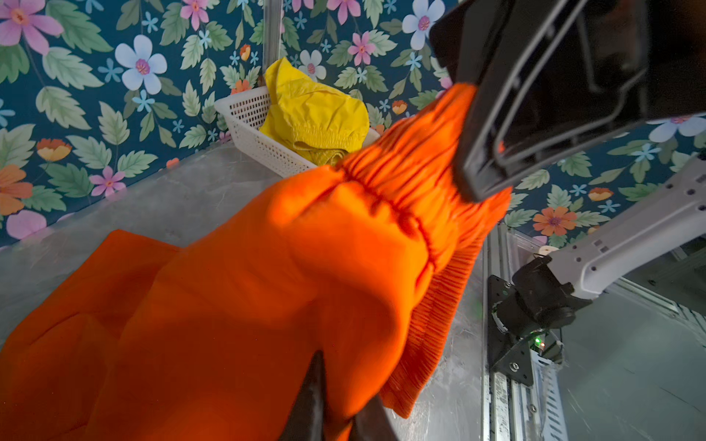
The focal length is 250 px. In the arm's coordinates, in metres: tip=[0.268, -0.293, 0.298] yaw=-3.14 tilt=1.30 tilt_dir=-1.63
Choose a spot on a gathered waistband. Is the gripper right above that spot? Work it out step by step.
Gathered waistband: at (420, 153)
Going straight down, the gripper lands: below the picture
Offset right in the picture ~ 0.011 m
Offset up in the picture ~ 0.032 m
Picture right, in the arm's axes = (cos(yaw), sin(yaw)) = (cos(-3.14), sin(-3.14)) = (-1.000, -0.002)
Picture up, in the arm's axes = (-sin(yaw), cos(yaw)) = (0.002, -1.000)
Move = offset right * picture right + offset up * picture up = 0.011 * (-1.000, -0.002) + 0.032 * (0.002, -1.000) = (-0.011, -0.032) m
Target = tip + move = (0.268, -0.293) + (-0.011, -0.032) = (0.257, -0.325) m
Length of the move = sqrt((-0.011)**2 + (-0.032)**2) = 0.034 m
Lined up (within 0.02 m)? 0.034 >= 0.02, so no
